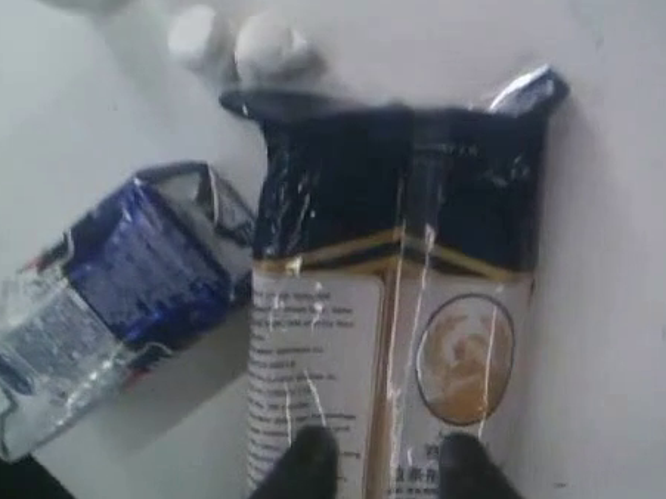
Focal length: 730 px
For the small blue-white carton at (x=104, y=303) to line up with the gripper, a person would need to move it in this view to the right.
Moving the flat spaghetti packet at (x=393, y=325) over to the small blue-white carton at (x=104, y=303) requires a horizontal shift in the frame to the left.
